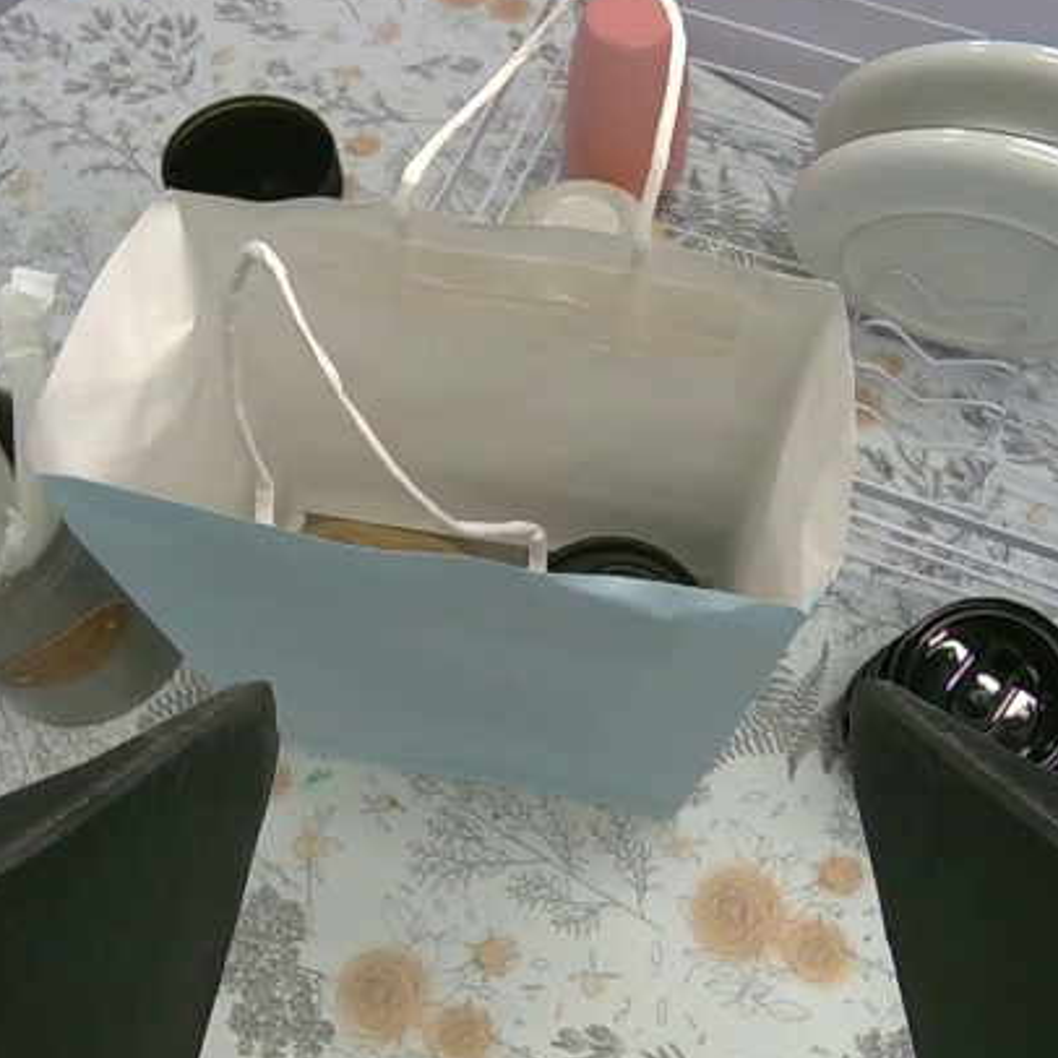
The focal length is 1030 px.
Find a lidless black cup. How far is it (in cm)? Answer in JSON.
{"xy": [246, 147], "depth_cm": 55.3}
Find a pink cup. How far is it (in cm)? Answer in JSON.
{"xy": [624, 42], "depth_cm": 53.7}
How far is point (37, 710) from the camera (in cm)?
48.4
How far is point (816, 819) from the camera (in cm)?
51.2
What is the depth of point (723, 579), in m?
0.447
